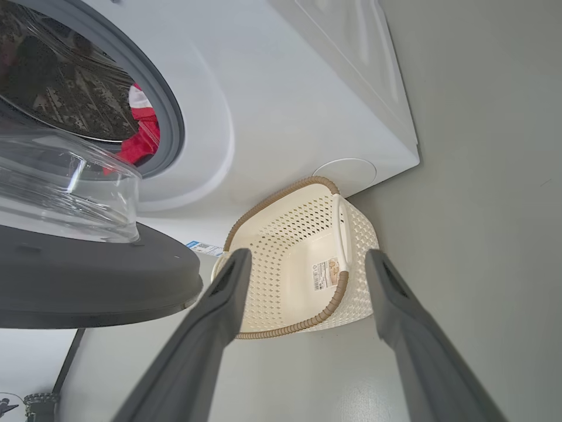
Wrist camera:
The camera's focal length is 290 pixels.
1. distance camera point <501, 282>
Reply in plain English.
The scene depth at point <501, 282> is 34.4 centimeters.
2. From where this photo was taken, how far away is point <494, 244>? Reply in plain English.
Measured from the camera, point <494, 244> is 36.6 centimeters away.
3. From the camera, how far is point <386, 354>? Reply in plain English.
In camera coordinates, point <386, 354> has a depth of 42.0 centimeters.
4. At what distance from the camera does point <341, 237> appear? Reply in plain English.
The picture puts point <341, 237> at a depth of 37.3 centimeters.
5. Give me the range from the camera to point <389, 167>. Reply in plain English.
The distance between the lens and point <389, 167> is 46.8 centimeters.
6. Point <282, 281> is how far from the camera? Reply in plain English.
The picture puts point <282, 281> at a depth of 63.4 centimeters.
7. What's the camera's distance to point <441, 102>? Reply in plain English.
Measured from the camera, point <441, 102> is 50.2 centimeters away.
